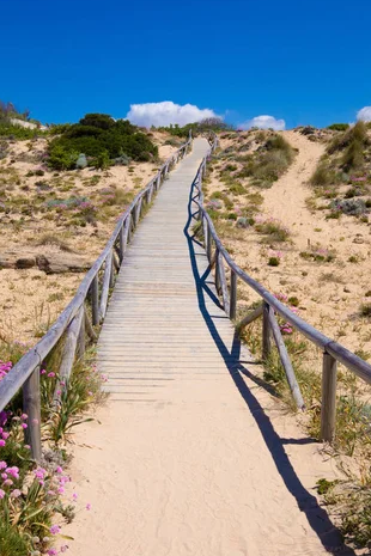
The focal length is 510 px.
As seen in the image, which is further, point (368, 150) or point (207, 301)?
point (368, 150)

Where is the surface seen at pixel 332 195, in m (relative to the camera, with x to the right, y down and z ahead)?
(6.42, -3.61, 22.38)

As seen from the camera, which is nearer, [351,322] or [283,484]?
[283,484]

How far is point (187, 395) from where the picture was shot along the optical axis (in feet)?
18.7

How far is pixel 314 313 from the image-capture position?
10.5 metres

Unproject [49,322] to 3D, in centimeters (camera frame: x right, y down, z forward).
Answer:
(-226, 74, 841)

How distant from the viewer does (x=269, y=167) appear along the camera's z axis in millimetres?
27801

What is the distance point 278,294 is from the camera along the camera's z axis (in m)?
11.5

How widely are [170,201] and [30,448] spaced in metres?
17.1

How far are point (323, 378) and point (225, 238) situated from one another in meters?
12.4

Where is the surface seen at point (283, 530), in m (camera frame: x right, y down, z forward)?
(0.66, 1.71, 3.38)

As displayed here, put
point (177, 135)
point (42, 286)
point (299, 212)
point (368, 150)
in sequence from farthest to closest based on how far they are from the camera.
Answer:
point (177, 135) → point (368, 150) → point (299, 212) → point (42, 286)

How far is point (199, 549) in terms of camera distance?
3.22 meters

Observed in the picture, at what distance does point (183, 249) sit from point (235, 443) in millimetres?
9191

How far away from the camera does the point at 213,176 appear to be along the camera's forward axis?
1124 inches

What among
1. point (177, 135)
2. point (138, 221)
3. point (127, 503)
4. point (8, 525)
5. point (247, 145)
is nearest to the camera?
point (8, 525)

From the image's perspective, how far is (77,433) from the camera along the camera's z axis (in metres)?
4.64

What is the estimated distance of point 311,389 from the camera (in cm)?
572

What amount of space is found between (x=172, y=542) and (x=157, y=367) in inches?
128

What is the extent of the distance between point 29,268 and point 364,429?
10.1 m

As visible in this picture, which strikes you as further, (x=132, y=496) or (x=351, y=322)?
(x=351, y=322)

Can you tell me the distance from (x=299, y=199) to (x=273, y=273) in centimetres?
1069

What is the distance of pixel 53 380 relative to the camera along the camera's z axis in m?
4.78
